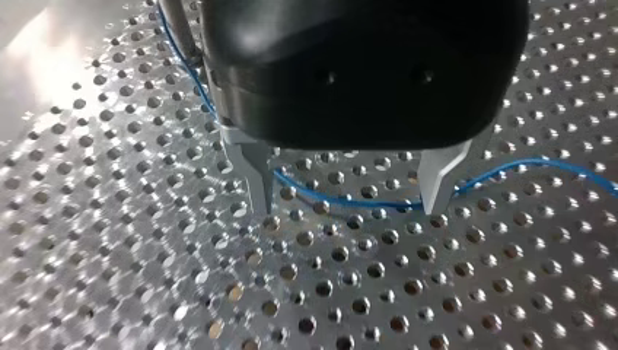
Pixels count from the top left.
What's the distance between the surface at 72,218 and the surface at 379,312, in millimeters? Number only.
169
I'd like the distance from the camera to the surface at 528,73. (in millimeters) Number only.
280
I need the actual distance from the surface at 404,155 to the surface at 335,183, not the on-screen one. (in millimeters) Number only.
43
Which of the surface at 379,312 and the surface at 184,72 is at the greater distance from the camera?
surface at 184,72
What's the straight distance from the surface at 184,72 over to the surface at 306,193, in millimeters? Number only.
115
Does the surface at 404,155 lie beyond 510 millimeters of the camera?
No
